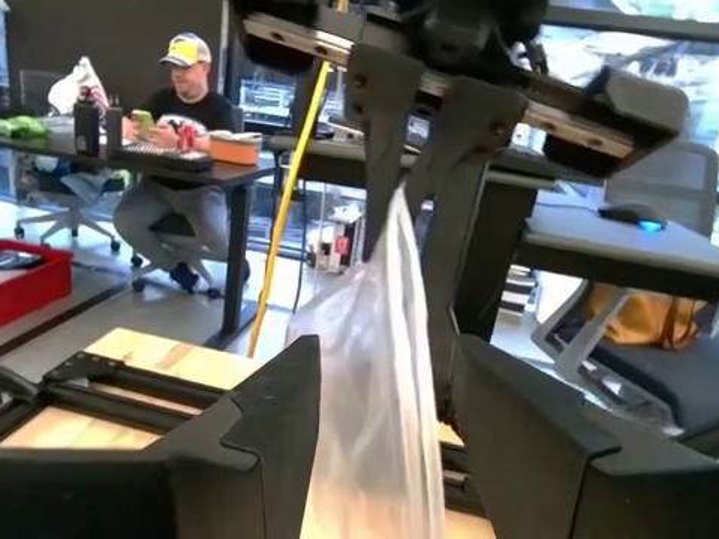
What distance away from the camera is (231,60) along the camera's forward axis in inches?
112.46

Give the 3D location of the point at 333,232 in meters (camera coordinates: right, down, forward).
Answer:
(-0.175, -0.237, 3.147)

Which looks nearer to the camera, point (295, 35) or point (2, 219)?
point (295, 35)

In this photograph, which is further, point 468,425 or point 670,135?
point 670,135

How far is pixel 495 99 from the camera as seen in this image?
18.5cm

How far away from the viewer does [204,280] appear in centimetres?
253.8

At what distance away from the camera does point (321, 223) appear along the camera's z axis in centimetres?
315.3

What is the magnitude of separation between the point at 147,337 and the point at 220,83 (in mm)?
2599

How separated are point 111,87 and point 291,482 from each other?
3.405m

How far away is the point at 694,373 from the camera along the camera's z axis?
4.175 feet

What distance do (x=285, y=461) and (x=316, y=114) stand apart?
0.719 metres

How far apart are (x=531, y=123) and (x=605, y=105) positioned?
0.028 m

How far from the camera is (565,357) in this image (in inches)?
54.43

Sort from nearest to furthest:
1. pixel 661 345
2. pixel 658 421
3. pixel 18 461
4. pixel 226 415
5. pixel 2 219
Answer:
1. pixel 18 461
2. pixel 226 415
3. pixel 658 421
4. pixel 661 345
5. pixel 2 219

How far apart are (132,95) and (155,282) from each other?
1.225 metres

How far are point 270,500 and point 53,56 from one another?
363.0 centimetres

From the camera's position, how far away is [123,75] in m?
2.876

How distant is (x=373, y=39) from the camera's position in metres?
0.192

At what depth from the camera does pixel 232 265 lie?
7.256 ft

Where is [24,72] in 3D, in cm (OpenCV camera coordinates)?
(-200.0, -117.8, 275.8)

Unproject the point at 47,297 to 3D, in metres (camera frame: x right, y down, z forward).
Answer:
(-1.423, 0.126, 2.108)

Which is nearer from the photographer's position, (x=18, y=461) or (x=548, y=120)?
(x=18, y=461)

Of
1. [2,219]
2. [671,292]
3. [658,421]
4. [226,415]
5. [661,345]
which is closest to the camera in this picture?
[226,415]
